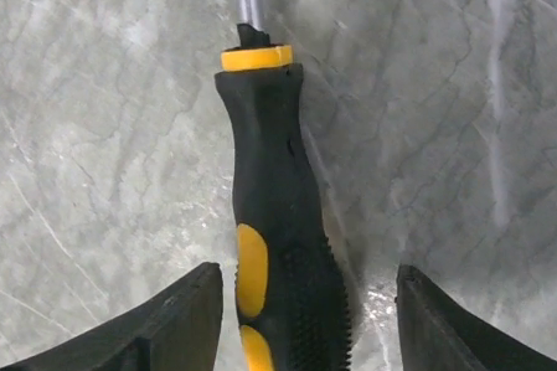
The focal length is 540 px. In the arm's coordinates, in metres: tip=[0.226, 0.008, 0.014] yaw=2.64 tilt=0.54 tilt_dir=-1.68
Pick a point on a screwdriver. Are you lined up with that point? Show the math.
Screwdriver: pixel (290, 295)
Where the gripper would land: (307, 273)
Offset right in the picture ~ 0.000 m
Offset up in the picture ~ 0.004 m
Picture right, in the arm's axes = (cos(yaw), sin(yaw)) = (cos(2.64), sin(2.64)) = (-0.877, 0.481)
Picture up, in the arm's axes = (-sin(yaw), cos(yaw)) = (-0.481, -0.877)
Move = offset right * picture right + offset up * picture up = 0.000 * (-0.877, 0.481) + 0.004 * (-0.481, -0.877) = (-0.002, -0.004) m
Goal = tip + move = (0.226, 0.008) + (-0.002, -0.004) = (0.224, 0.004) m
Length of the move = sqrt((-0.002)**2 + (-0.004)**2) = 0.004 m
Lined up (within 0.02 m)? 0.004 < 0.02, so yes
